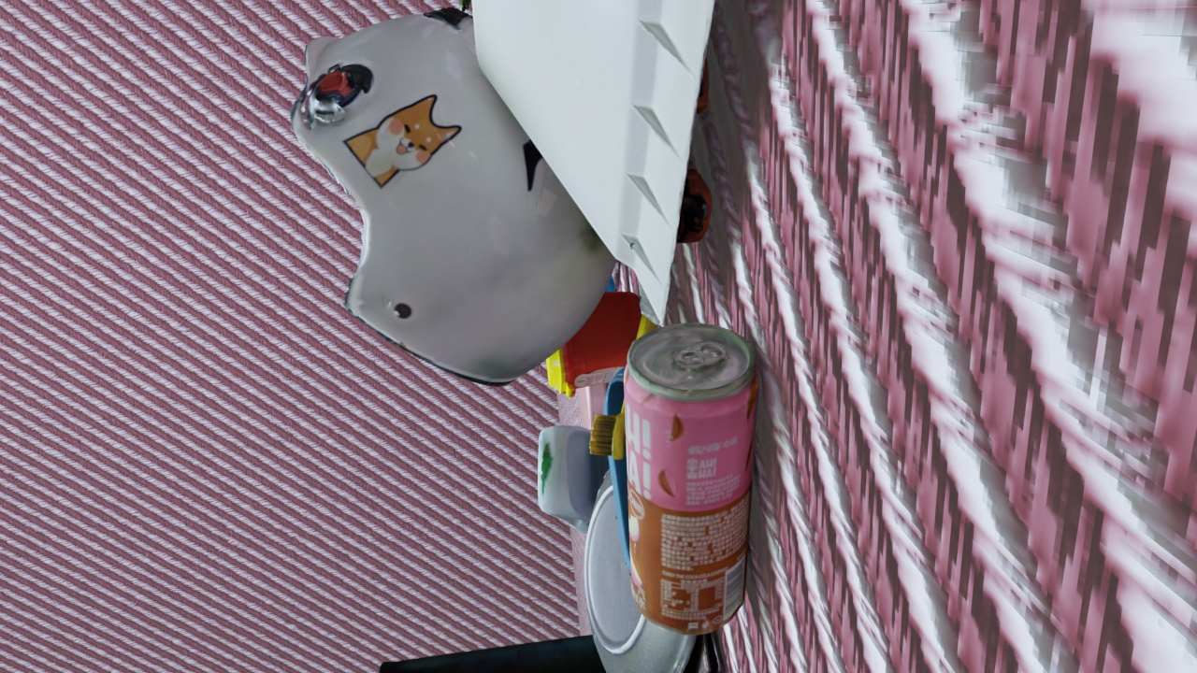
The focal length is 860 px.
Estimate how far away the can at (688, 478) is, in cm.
39.7
